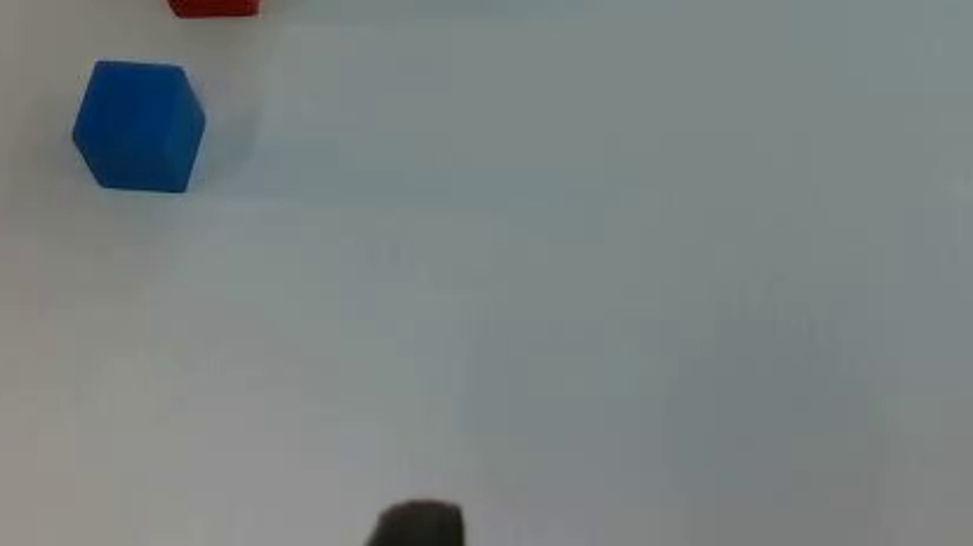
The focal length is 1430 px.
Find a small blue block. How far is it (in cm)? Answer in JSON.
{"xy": [137, 132], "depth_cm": 44.1}
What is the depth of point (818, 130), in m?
0.460
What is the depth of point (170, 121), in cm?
44.6
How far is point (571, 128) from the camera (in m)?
0.466
